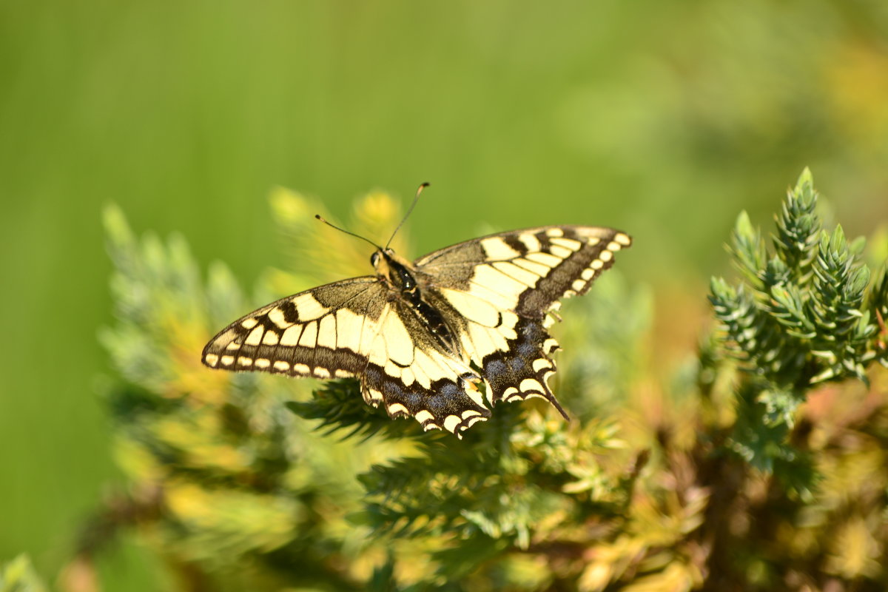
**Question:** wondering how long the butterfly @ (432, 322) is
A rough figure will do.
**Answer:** 7 cm

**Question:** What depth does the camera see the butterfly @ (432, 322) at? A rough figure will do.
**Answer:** 19 cm

